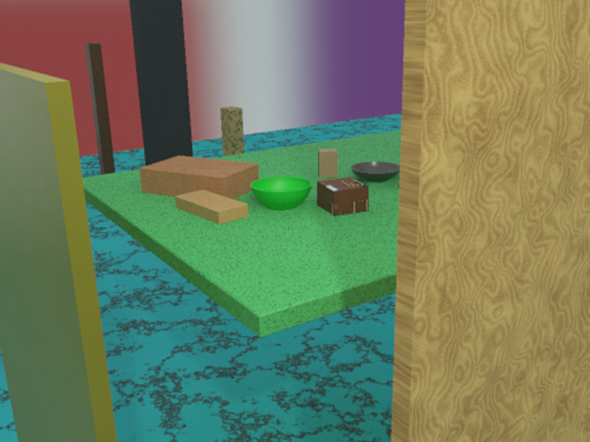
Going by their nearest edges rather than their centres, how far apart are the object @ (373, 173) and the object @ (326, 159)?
2.9 cm.
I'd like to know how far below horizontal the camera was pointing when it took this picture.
18 deg.
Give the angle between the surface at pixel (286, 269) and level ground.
0 deg.
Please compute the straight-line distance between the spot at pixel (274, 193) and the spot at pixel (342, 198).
11.6 cm.
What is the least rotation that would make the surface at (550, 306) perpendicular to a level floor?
0 deg.
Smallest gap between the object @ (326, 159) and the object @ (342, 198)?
17.7 cm.
